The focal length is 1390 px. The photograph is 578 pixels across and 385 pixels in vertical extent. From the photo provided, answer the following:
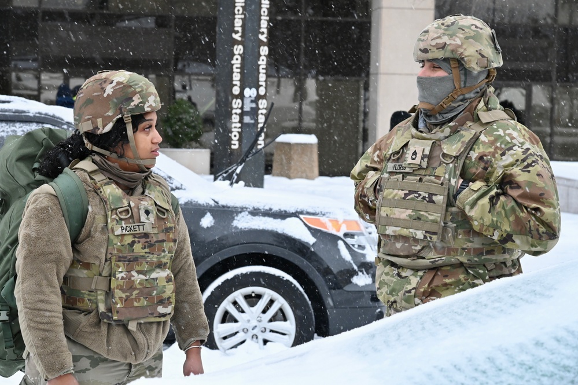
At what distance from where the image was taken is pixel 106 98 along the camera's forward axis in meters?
4.43

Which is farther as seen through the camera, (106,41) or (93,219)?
(106,41)

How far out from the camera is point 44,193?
13.6 ft

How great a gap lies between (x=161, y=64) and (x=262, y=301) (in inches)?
881

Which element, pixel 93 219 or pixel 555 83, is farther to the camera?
pixel 555 83

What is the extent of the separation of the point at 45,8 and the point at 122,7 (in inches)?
66.9

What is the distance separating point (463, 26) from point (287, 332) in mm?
4420

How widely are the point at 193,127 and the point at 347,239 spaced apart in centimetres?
1961

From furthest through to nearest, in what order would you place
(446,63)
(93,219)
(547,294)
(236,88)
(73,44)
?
(73,44)
(236,88)
(446,63)
(93,219)
(547,294)

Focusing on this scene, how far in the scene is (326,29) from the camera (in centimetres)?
3253

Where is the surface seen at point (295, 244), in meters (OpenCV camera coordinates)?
(0.04, 0.36, 9.55)

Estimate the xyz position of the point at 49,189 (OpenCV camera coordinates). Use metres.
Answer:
(-0.72, -0.01, 4.16)

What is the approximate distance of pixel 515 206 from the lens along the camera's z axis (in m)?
4.79

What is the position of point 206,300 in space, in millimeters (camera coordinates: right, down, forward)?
(-553, 729, 9375)

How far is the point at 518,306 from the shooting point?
3.22m

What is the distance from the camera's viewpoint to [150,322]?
4.51 metres

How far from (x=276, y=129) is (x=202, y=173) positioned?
3.10 m

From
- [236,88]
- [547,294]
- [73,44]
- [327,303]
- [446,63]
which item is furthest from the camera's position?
[73,44]

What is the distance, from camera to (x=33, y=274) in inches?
159

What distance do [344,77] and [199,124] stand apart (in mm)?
4586

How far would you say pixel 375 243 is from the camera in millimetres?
10023

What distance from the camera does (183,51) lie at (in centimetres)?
3150

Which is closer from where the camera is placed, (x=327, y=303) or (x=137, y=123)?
(x=137, y=123)
